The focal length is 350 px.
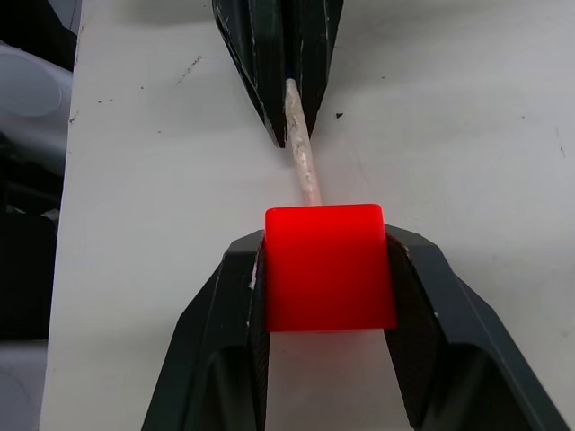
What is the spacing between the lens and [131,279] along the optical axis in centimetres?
10.2

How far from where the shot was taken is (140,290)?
3.98 inches

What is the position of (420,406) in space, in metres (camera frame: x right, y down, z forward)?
(0.025, 0.037, 0.065)

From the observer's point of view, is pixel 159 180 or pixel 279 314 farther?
pixel 159 180

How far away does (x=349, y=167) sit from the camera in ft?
0.359

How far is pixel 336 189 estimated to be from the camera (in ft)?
0.353

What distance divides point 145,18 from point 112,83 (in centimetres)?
3.2

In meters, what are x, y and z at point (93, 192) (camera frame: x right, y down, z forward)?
(-0.062, -0.006, 0.112)

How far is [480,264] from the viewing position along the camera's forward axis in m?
0.098

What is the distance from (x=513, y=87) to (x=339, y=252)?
90mm

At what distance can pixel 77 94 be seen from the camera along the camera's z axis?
4.89 inches

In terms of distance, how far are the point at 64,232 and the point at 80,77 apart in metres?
0.059

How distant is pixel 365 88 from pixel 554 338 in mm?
91

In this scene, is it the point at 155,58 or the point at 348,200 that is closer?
the point at 348,200

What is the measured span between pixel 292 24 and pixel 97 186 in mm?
78

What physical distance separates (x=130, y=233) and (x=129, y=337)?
30 millimetres

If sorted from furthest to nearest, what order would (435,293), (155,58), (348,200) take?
1. (155,58)
2. (348,200)
3. (435,293)

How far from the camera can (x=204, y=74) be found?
0.124 m

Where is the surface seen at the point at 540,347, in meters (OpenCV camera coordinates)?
(0.066, 0.035, 0.090)

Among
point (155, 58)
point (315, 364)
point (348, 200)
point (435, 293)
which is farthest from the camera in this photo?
point (155, 58)

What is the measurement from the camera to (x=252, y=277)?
70 mm

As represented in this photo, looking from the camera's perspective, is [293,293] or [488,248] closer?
[293,293]

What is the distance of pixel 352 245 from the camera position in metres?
0.081
